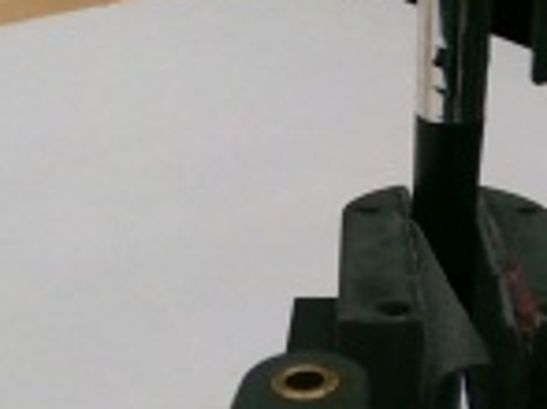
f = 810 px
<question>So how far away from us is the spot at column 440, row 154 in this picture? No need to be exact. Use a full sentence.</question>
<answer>The spot at column 440, row 154 appears at a camera distance of 8 cm.</answer>
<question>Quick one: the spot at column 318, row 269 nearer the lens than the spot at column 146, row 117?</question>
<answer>Yes.</answer>
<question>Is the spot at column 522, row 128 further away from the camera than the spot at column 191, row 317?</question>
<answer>Yes.</answer>
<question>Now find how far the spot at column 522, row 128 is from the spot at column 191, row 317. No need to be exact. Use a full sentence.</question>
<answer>distance from the spot at column 191, row 317 to the spot at column 522, row 128 is roughly 23 cm</answer>
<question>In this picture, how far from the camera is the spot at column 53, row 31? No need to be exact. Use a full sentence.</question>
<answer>In camera coordinates, the spot at column 53, row 31 has a depth of 45 cm.</answer>
